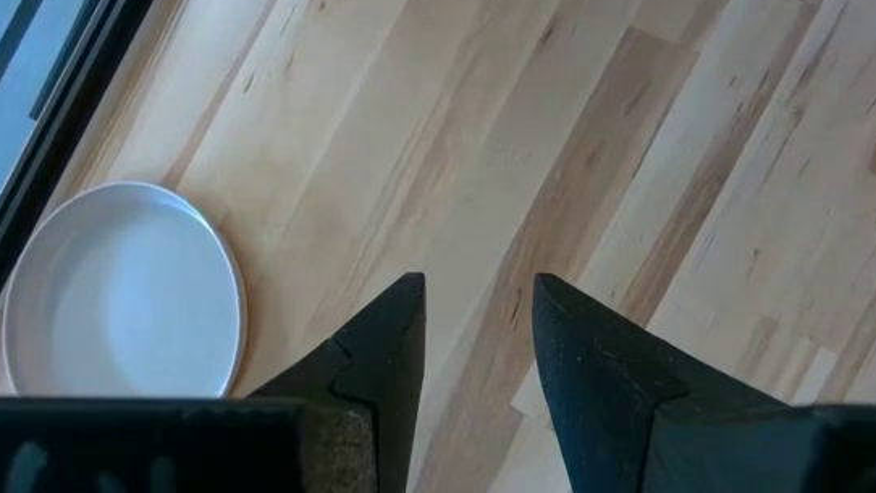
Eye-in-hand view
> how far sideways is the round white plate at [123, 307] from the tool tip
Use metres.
Left: 0.231 m
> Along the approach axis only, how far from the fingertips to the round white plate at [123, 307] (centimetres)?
Around 22.0 cm
